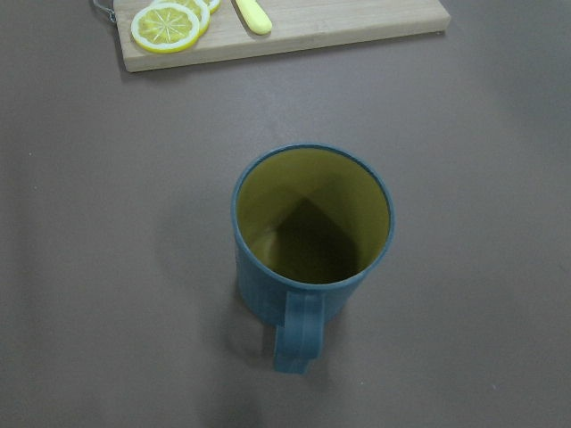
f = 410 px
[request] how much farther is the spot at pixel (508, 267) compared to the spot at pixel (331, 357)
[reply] 45 mm
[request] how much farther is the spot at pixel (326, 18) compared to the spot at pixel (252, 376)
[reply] 150 mm
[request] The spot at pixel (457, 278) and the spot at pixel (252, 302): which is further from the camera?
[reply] The spot at pixel (457, 278)
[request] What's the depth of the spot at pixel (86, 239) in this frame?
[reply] 287 mm
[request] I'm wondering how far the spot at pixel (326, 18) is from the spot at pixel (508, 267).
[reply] 281 mm
